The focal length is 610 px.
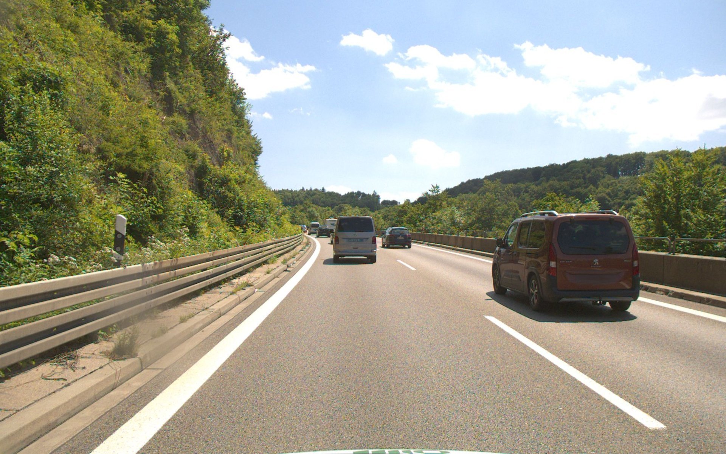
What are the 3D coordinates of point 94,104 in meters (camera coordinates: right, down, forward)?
(-6.80, -2.81, 15.11)

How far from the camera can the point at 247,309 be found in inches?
451

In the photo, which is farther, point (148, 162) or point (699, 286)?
point (148, 162)

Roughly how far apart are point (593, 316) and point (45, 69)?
11.6 metres

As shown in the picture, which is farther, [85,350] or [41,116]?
[41,116]

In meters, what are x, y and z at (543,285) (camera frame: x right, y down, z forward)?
(3.18, 1.08, 11.10)

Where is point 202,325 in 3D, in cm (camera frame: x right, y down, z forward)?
(-249, 145, 910)

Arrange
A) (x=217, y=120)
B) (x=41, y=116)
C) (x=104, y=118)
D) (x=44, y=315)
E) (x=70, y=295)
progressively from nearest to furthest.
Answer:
(x=44, y=315), (x=70, y=295), (x=41, y=116), (x=104, y=118), (x=217, y=120)

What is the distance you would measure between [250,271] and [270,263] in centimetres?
421

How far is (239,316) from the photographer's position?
1047 cm

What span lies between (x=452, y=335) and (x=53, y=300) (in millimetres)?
5101

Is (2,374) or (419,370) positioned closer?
(2,374)

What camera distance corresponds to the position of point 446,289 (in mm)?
15173

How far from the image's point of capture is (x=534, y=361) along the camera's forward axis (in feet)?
23.1

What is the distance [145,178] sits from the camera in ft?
57.6

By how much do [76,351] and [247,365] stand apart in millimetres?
1785

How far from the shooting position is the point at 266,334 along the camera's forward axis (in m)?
8.78

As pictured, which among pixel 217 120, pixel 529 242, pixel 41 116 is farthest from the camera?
pixel 217 120

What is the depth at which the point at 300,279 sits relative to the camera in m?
17.9

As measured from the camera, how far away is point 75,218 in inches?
426

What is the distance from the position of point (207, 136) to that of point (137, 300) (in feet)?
105

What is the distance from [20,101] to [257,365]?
7.07 m

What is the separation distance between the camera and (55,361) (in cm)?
612
